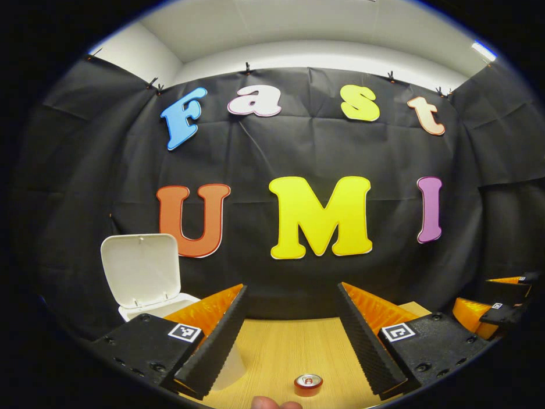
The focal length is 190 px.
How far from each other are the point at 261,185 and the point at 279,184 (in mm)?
61

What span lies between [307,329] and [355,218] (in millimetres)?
500

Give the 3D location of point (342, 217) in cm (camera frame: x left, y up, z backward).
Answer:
(-22.3, -4.8, -56.3)

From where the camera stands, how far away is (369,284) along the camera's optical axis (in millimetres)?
538

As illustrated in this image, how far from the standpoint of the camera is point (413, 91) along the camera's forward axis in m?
0.554

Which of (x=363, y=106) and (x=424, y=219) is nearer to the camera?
(x=424, y=219)

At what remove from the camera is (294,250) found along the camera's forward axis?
56.8cm

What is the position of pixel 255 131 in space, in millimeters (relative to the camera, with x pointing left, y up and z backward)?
(71, 314, -654)

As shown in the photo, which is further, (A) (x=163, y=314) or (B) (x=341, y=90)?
(B) (x=341, y=90)

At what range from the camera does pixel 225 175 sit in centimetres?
63.3

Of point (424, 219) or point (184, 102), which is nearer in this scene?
point (424, 219)

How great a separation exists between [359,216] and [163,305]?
64.0 centimetres

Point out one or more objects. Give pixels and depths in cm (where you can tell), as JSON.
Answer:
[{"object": "desktop", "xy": [286, 351], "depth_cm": 41.4}, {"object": "pop can", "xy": [307, 384]}]

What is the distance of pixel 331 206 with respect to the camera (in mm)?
571

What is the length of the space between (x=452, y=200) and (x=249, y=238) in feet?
2.805

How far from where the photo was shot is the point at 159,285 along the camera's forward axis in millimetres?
340

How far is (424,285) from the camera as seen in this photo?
50.7 cm

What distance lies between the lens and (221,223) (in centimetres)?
60.2
